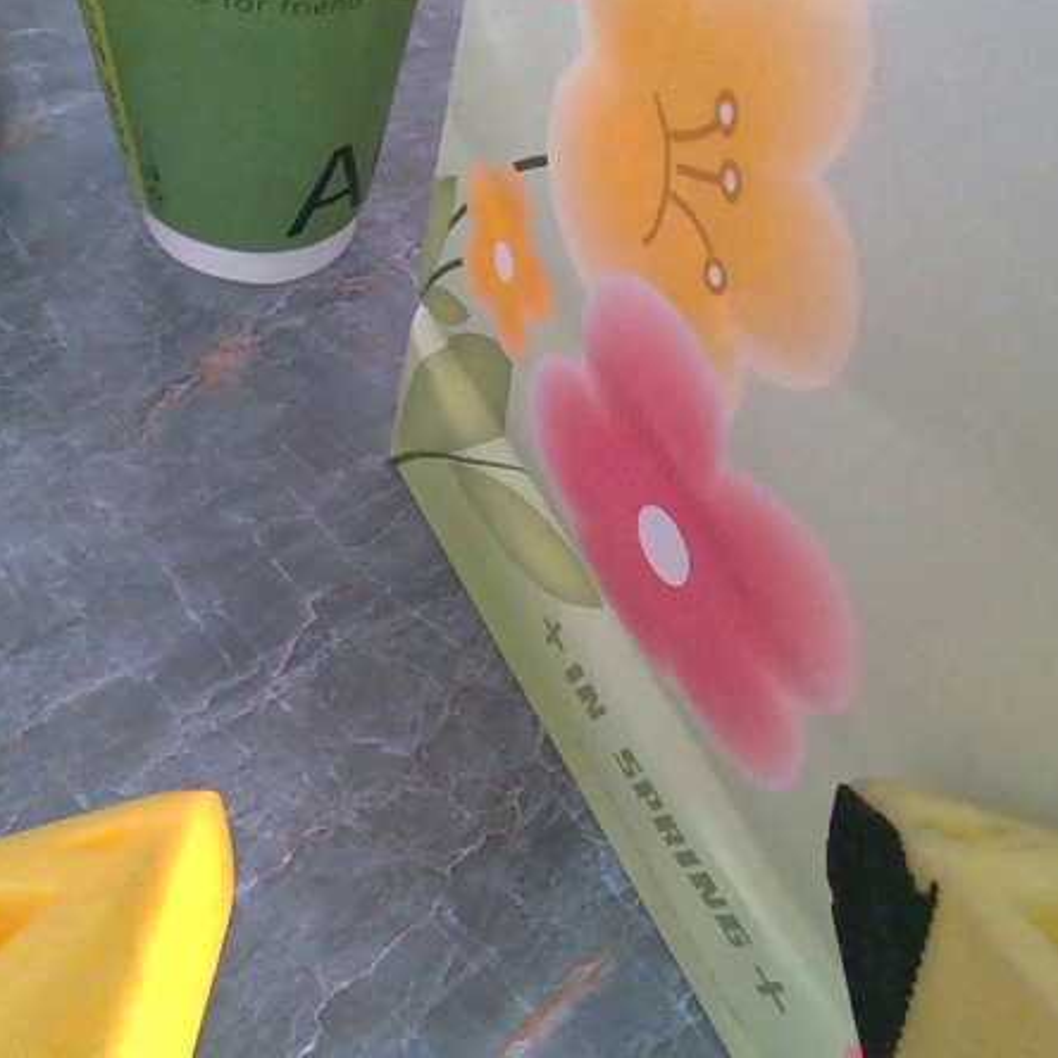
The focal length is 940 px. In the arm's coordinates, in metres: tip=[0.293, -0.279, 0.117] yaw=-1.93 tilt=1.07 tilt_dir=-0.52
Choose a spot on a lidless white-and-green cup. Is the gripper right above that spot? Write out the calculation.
Lidless white-and-green cup: pixel (251, 82)
Spot straight below the gripper: (385, 968)
Offset right in the picture ≈ -0.051 m
Offset up in the picture ≈ 0.157 m
Picture right, in the arm's axes = (cos(yaw), sin(yaw)) = (cos(-1.93), sin(-1.93)) = (-0.352, -0.936)
Picture up, in the arm's axes = (-sin(yaw), cos(yaw)) = (0.936, -0.352)
Move = offset right × picture right + offset up × picture up = -0.051 × (-0.352, -0.936) + 0.157 × (0.936, -0.352) = (0.165, -0.008) m
Target = tip + move = (0.293, -0.279) + (0.165, -0.008) = (0.458, -0.287) m
Length of the move = √(0.165² + (-0.008)²) = 0.165 m
Lined up (within 0.02 m)? 0.165 ≥ 0.02, so no
